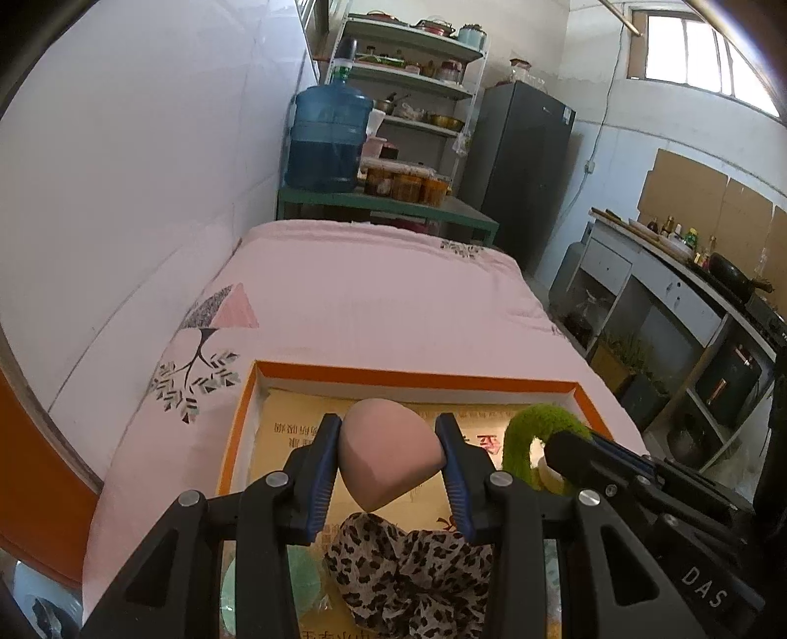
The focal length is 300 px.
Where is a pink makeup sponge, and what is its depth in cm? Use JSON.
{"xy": [389, 451], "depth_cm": 9.4}
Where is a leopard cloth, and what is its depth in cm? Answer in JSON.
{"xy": [419, 584], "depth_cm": 10.8}
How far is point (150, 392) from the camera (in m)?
0.194
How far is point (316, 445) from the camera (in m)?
0.097
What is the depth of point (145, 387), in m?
0.203
